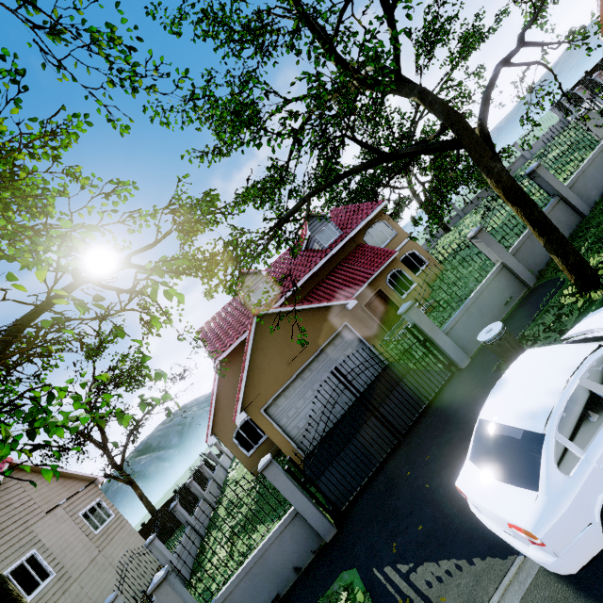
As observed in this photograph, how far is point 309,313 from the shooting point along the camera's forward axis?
43.0ft

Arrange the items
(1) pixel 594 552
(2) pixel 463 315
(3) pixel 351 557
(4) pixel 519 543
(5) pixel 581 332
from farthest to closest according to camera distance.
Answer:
(2) pixel 463 315, (3) pixel 351 557, (5) pixel 581 332, (4) pixel 519 543, (1) pixel 594 552

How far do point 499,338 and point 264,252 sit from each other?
5939mm

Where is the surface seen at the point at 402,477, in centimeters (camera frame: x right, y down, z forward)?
(241, 418, 717)

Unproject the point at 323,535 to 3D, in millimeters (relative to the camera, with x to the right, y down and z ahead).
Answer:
(548, 5797, 7465)

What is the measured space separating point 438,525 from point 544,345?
370 cm

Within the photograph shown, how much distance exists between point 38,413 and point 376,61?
278 inches

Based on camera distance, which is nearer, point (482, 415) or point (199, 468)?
point (482, 415)

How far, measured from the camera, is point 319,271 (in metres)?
19.9

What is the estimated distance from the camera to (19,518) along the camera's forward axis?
42.3 feet

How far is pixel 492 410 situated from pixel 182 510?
57.1ft

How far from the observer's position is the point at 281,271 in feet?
72.0

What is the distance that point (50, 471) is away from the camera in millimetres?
3107

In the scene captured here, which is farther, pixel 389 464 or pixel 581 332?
pixel 389 464

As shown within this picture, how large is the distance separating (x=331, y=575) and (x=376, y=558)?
4.33 ft

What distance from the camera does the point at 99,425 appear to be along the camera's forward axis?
302 centimetres

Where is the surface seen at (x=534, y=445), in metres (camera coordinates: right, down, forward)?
(3.31, 2.04, 4.28)

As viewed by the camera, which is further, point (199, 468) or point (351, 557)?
point (199, 468)

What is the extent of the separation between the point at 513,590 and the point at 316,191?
376 inches

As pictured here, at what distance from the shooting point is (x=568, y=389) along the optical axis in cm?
377

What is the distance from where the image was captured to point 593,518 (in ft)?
10.6

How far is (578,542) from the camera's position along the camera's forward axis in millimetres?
3195

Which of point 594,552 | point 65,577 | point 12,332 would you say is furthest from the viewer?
point 65,577
